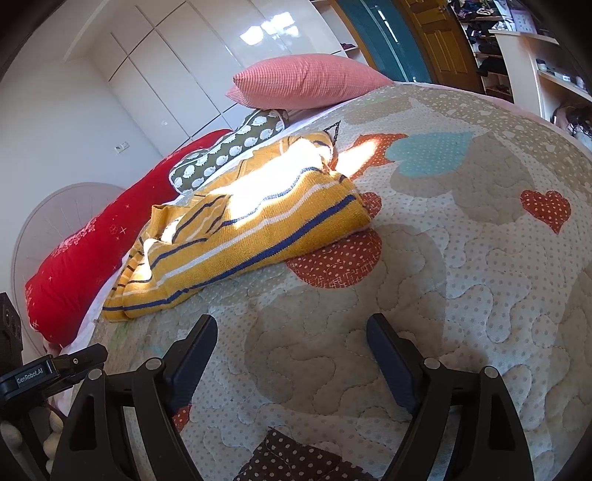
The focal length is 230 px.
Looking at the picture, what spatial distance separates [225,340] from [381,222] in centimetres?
13.7

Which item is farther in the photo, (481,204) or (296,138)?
(296,138)

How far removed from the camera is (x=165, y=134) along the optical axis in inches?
74.61

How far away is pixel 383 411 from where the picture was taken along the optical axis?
7.2 cm

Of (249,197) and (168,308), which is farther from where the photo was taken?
(168,308)

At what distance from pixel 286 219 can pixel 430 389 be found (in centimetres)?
13.1

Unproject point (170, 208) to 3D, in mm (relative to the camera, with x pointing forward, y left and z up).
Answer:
(373, 226, 86)

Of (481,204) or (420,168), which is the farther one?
(420,168)

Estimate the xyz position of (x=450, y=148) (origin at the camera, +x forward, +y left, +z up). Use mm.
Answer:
(151, -143, 95)

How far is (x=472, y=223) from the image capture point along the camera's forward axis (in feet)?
0.339

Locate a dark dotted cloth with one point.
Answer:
(292, 459)

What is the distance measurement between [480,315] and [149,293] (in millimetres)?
295

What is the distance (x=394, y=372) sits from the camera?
0.072m

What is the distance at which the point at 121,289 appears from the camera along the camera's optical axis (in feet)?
0.907

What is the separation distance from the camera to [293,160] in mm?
182

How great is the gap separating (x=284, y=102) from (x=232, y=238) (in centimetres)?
49.3

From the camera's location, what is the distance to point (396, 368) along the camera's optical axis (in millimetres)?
72

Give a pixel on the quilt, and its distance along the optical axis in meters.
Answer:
(462, 278), 0.090 meters

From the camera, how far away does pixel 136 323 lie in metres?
0.257
